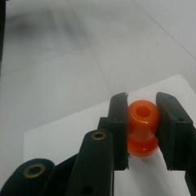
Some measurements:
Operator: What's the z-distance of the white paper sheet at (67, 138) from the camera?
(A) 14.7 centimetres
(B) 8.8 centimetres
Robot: (A) 14.7 centimetres
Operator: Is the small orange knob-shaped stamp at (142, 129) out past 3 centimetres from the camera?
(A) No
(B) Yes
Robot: (B) Yes
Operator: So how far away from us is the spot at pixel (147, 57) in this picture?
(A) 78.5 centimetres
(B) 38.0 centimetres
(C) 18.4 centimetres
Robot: (C) 18.4 centimetres
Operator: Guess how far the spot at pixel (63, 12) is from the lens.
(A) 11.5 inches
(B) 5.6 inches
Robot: (A) 11.5 inches
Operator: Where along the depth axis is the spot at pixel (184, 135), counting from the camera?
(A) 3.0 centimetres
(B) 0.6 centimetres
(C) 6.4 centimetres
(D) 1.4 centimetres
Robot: (C) 6.4 centimetres
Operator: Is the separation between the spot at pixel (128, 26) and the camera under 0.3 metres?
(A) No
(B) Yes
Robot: (B) Yes
